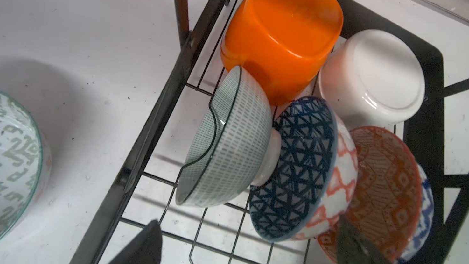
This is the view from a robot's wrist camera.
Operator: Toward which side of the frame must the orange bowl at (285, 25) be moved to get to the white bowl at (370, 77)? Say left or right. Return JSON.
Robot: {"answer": "right"}
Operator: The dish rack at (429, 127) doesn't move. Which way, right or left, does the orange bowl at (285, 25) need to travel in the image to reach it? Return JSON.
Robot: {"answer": "right"}
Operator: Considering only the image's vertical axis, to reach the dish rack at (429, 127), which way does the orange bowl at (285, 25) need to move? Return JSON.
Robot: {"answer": "down"}
